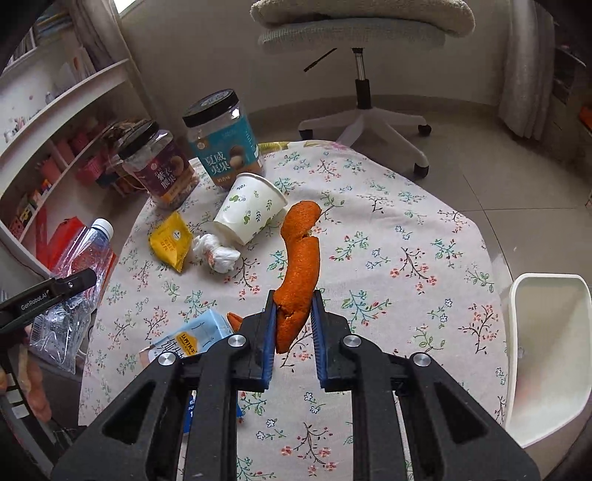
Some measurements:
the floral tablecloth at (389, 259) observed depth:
9.8 in
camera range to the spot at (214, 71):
35.4 in
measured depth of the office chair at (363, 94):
26.0 in
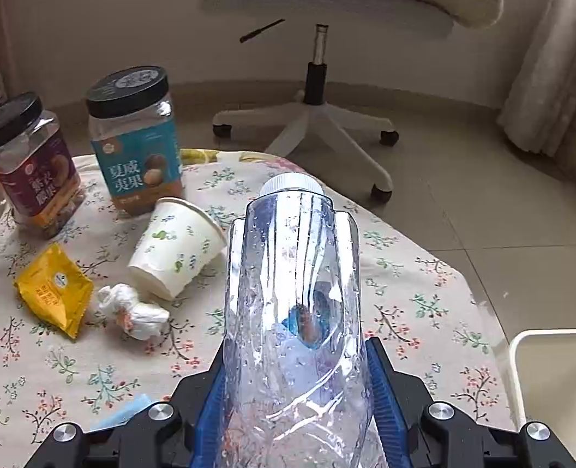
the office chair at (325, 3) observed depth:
18.0 in
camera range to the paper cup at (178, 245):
11.7 in
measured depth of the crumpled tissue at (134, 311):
10.6 in
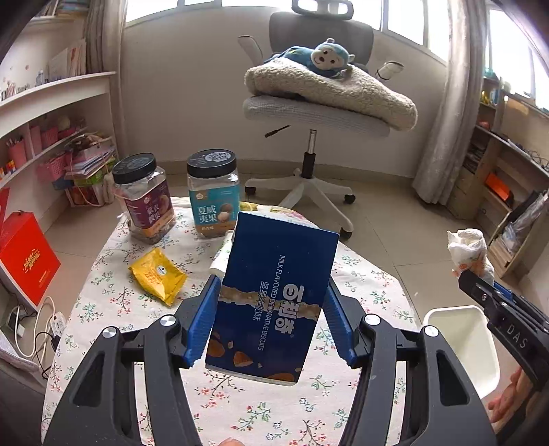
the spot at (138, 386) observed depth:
7.2 in
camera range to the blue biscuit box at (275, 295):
4.0 in
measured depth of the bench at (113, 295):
11.4 in
